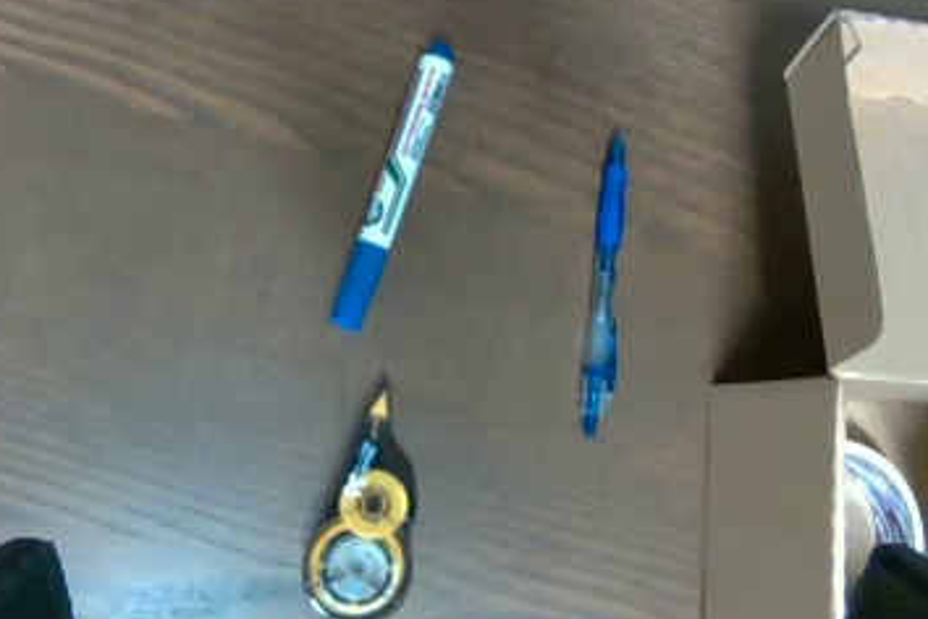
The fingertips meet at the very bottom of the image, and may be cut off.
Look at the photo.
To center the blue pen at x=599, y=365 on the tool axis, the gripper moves 69mm to the right and 136mm down.
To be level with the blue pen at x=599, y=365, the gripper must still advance 271mm.
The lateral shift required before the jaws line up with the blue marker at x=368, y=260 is 37mm to the left.
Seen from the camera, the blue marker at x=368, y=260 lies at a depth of 378mm.
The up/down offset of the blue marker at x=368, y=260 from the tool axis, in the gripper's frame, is 84mm down.
